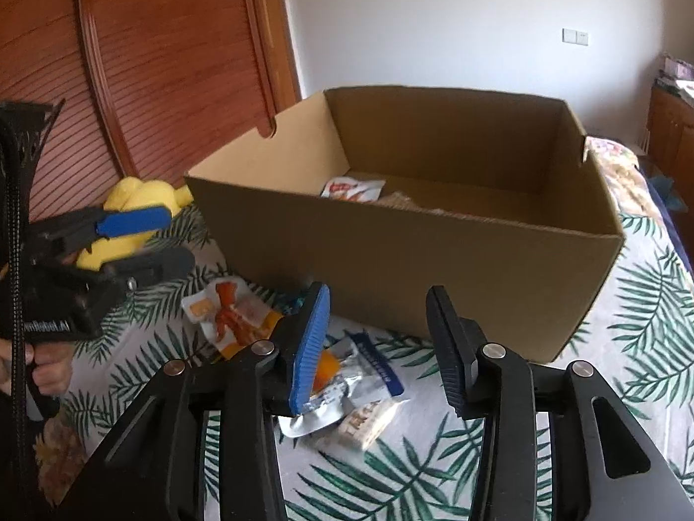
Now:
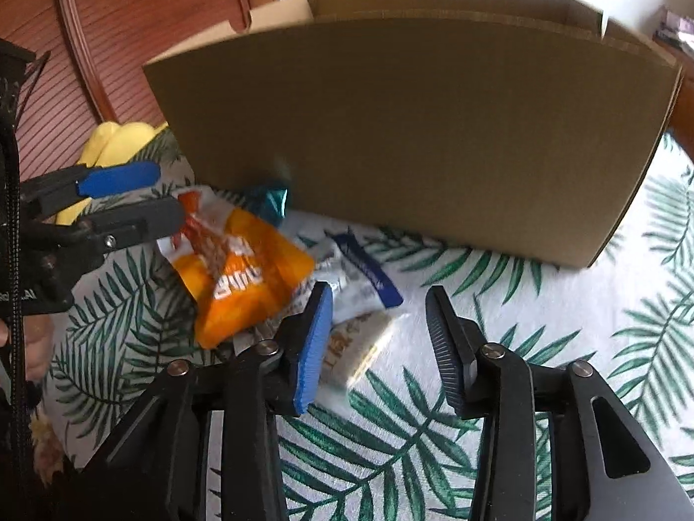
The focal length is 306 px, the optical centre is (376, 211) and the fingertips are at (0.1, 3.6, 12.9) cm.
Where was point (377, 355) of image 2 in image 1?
[384, 428]
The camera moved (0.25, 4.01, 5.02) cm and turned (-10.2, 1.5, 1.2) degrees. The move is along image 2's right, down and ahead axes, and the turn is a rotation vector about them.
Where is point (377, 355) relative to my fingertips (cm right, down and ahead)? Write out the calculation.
In image 1: (384, 428)
Lens distortion: too large to triangulate
Estimated depth ≈ 13.0 cm
Right of the camera ≈ 0.0 cm
Down from the camera ≈ 6.6 cm
From the fingertips = (right, down, depth) - fingertips = (0.0, 6.6, 13.0) - (0.1, 3.6, 12.9) = (-0.1, 3.0, 0.1) cm
Is that point where the fingertips would close? no
